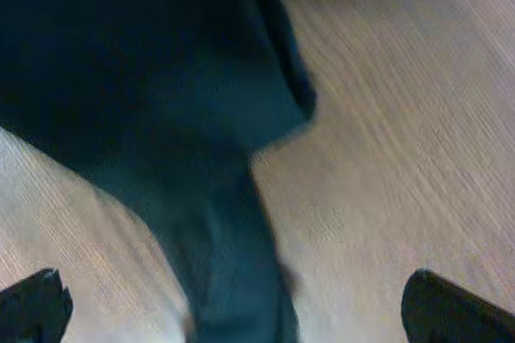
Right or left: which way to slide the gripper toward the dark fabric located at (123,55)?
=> left
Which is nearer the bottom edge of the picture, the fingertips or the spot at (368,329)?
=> the spot at (368,329)
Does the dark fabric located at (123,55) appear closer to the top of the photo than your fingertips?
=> yes
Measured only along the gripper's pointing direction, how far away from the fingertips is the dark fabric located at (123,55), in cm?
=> approximately 15.2 centimetres
